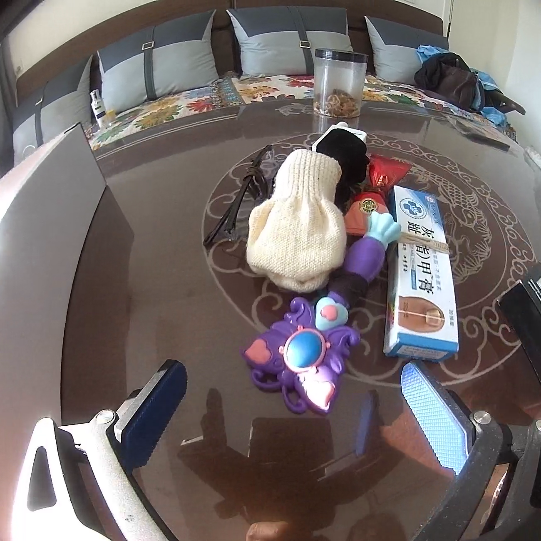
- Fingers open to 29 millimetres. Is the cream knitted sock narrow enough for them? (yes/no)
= no
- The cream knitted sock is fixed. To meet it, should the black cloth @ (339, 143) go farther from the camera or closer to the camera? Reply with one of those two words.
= closer
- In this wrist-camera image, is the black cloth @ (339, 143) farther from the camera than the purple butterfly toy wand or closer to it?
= farther
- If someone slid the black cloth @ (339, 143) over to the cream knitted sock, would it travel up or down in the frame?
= down
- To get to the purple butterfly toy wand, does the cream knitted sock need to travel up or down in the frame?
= down
